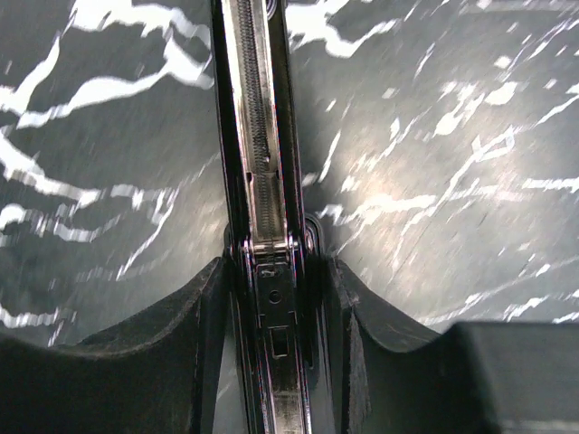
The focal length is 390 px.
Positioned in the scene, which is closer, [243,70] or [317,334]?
[243,70]

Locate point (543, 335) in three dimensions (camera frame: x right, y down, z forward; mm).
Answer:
(22, 10, 33)

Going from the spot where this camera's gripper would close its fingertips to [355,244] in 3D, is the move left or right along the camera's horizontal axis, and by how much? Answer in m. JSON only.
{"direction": "right", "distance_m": 0.029}

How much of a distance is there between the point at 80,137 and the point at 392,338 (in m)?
0.134

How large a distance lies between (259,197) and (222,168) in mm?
27

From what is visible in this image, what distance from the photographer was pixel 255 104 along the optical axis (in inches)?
4.86

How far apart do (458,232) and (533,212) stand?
2.9 cm

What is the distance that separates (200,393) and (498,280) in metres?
0.121

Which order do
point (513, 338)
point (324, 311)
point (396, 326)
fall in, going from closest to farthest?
point (513, 338)
point (396, 326)
point (324, 311)

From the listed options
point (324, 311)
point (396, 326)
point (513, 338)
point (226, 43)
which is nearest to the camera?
point (513, 338)

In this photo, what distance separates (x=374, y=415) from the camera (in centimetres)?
6.1

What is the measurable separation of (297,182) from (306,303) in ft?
0.141

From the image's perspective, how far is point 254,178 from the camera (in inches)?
5.02

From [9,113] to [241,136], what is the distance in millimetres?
93

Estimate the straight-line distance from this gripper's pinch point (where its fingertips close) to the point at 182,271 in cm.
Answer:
3.9

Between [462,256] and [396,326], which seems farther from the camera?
[462,256]

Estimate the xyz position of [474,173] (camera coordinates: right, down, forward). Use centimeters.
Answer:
(6.9, -1.6, 14.5)

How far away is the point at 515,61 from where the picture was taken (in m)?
0.138

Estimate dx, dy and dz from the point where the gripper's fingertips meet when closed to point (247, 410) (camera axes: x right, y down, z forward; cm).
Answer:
(-1.3, 5.8, 0.6)

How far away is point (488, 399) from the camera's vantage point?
30mm

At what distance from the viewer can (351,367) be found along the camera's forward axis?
77 mm

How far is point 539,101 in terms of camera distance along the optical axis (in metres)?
0.139

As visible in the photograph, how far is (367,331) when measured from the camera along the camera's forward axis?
0.246 feet

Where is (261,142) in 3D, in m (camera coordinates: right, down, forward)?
(-0.009, -0.024, 0.125)

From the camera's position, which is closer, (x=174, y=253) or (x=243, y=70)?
(x=243, y=70)

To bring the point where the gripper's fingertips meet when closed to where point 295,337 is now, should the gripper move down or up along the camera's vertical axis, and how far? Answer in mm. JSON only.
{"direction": "down", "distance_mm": 23}

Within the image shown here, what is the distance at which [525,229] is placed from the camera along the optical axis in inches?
5.79
